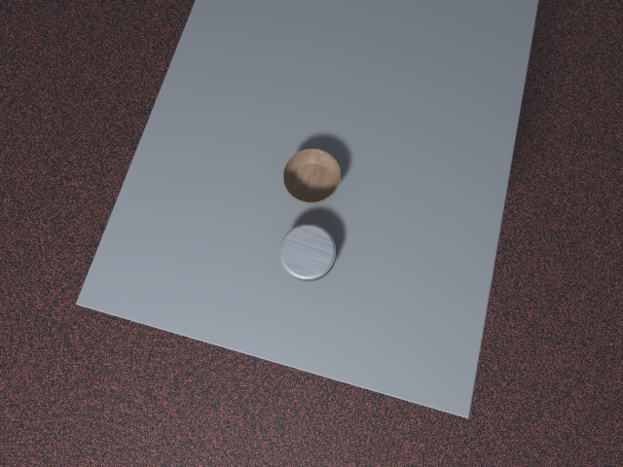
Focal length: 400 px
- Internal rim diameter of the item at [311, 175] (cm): 8.8cm
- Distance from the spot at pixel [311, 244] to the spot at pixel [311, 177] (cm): 12.3cm
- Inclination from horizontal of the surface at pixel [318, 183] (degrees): 0 degrees
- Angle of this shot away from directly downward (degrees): 14 degrees
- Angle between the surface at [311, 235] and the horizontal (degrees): 0 degrees
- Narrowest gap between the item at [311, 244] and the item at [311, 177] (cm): 3.2cm
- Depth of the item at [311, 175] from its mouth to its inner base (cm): 2.9cm
